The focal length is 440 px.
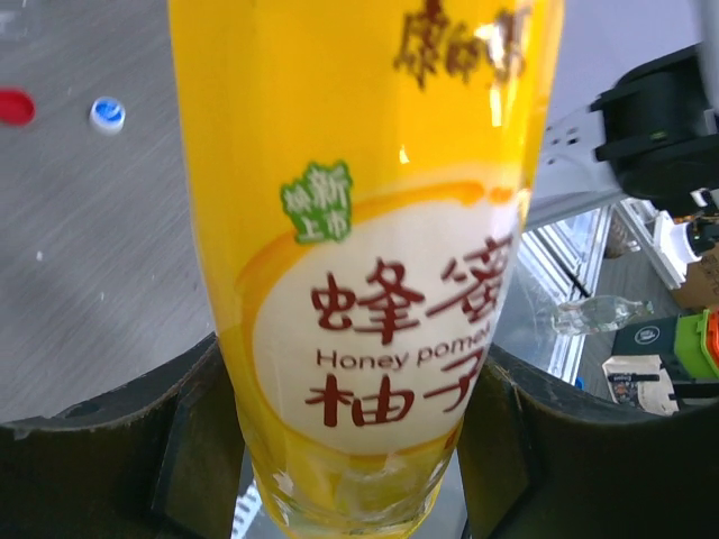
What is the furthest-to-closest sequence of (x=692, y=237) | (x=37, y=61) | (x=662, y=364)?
(x=662, y=364) → (x=692, y=237) → (x=37, y=61)

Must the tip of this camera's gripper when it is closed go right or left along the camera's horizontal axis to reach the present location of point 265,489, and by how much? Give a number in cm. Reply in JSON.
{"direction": "left", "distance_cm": 2.2}

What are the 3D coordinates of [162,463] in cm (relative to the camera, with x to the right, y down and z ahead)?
(-3.4, 3.3, 7.5)

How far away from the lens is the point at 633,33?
1.827 ft

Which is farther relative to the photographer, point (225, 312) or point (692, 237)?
point (692, 237)

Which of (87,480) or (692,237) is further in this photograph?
(692,237)

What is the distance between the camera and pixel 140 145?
18.43 inches

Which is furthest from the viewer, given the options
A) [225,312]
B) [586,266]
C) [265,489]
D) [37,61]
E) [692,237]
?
[692,237]

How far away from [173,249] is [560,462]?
0.463m

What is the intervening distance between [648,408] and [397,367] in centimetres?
295.8

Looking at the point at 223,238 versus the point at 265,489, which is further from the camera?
the point at 265,489

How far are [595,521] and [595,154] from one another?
0.343 m

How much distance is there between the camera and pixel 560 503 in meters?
0.067

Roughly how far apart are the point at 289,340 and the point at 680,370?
9.957 ft

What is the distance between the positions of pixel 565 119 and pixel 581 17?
0.303 metres

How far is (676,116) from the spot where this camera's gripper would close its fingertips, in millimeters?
306

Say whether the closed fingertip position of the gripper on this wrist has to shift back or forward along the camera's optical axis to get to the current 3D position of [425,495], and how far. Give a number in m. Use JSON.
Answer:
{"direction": "back", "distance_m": 0.038}

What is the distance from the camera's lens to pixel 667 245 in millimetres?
1188

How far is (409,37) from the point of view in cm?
5.1

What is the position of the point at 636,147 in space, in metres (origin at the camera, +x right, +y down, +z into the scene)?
(0.202, -0.091, 0.319)

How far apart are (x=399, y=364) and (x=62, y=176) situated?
1.521ft

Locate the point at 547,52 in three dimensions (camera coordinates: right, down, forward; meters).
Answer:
(0.024, -0.029, 0.057)

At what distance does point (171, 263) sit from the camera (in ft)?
1.511

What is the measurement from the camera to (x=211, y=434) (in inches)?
3.91

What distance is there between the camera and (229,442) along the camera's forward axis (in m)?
0.114

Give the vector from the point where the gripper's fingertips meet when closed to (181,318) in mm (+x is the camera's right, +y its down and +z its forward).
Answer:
(-182, 30, 305)

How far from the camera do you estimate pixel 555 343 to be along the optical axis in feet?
2.797
